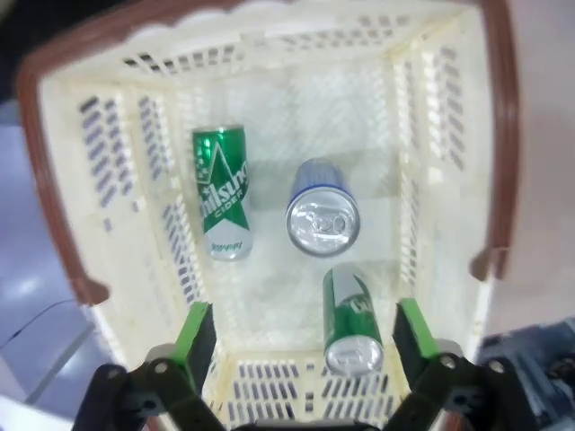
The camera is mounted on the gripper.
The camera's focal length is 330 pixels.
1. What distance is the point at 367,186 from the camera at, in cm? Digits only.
33.7
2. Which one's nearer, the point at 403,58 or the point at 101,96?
point at 101,96
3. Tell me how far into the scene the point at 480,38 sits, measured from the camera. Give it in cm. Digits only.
11.6
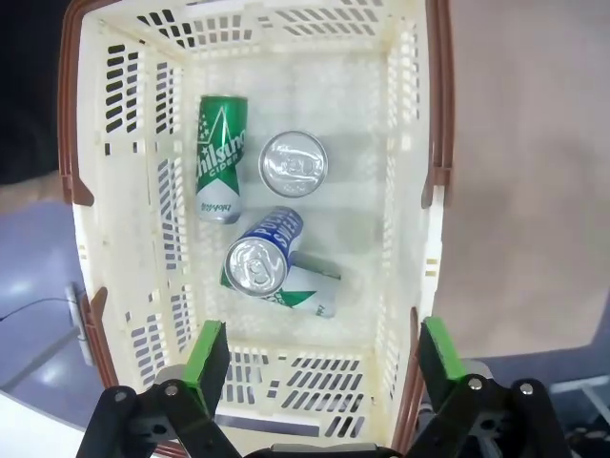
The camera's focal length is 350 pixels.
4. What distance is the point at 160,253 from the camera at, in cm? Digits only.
33.5
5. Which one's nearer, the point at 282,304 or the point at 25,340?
point at 282,304
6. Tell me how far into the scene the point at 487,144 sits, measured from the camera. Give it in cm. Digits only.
35.1
